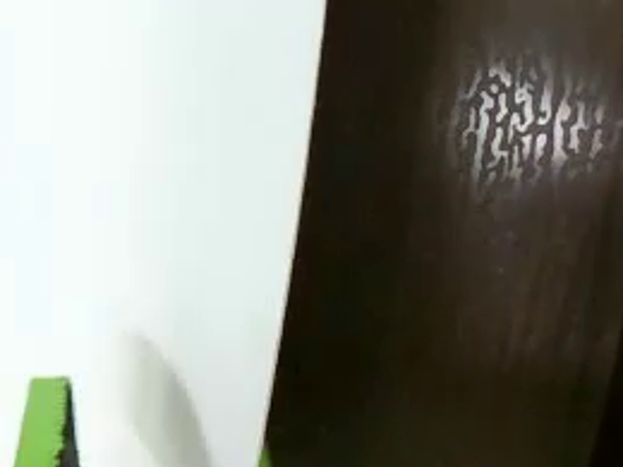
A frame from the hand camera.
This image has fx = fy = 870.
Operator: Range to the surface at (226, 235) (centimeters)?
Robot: About 16.2 centimeters.
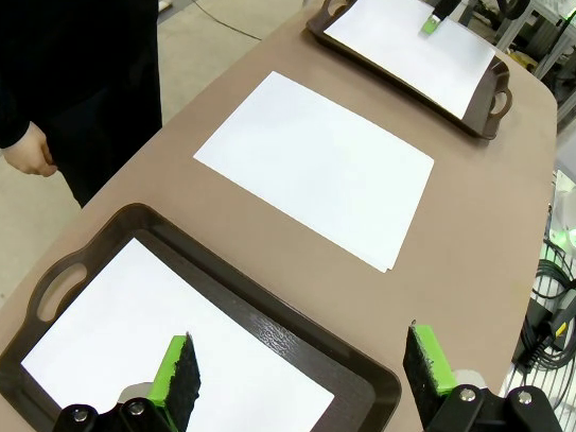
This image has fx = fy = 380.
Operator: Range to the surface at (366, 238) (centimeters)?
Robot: About 49.5 centimeters.
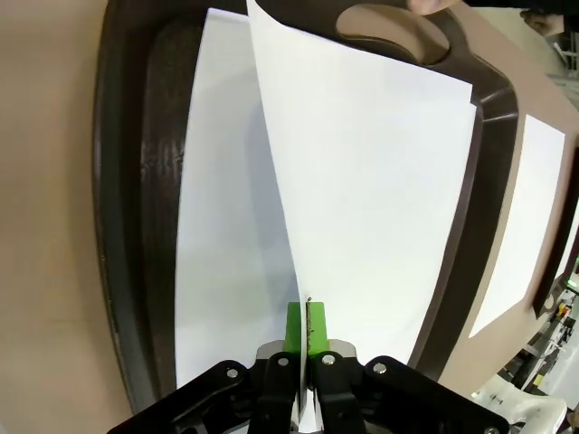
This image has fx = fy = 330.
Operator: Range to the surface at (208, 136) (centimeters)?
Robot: About 13.5 centimeters.
